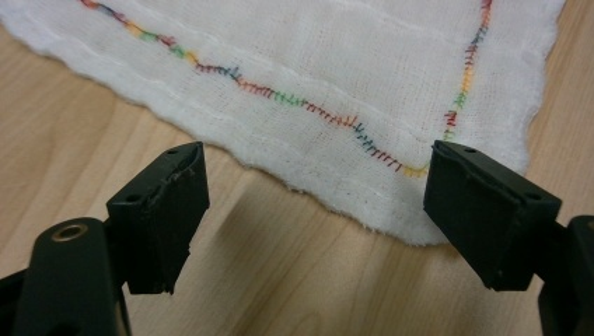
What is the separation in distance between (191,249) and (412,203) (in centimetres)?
8.2

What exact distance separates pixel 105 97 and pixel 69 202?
0.048 m

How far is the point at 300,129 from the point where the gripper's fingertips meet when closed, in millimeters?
20

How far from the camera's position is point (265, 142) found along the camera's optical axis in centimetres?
12.2

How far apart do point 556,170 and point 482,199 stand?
66 mm

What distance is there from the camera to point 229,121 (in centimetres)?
12.7

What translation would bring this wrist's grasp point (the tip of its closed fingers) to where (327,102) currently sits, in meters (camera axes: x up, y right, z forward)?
(0.023, 0.008, 0.020)

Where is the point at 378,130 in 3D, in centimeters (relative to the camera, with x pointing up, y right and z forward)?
(1.5, 3.3, 12.2)

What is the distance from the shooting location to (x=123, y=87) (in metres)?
0.133

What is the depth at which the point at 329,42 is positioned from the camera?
0.458ft

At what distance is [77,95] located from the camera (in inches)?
5.31

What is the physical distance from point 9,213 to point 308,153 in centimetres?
11.8

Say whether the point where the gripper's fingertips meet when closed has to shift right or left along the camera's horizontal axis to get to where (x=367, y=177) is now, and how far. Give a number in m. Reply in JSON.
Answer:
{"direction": "right", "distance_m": 0.022}

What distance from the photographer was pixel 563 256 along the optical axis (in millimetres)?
62

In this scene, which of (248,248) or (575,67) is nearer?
(248,248)

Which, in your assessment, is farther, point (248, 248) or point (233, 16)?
point (233, 16)

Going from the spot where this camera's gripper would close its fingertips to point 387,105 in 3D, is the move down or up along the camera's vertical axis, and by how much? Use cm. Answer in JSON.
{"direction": "up", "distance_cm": 2.1}

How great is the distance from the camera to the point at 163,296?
0.103 m

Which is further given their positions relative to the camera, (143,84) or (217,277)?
(143,84)

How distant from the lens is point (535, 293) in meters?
0.098

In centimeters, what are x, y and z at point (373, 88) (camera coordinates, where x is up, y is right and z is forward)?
(3.4, 3.2, 13.0)

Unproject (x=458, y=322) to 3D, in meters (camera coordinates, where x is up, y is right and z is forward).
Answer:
(-0.050, 0.052, 0.097)

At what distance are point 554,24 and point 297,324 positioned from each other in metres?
0.170

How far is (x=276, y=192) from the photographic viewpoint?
0.378ft

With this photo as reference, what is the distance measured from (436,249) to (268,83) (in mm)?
94
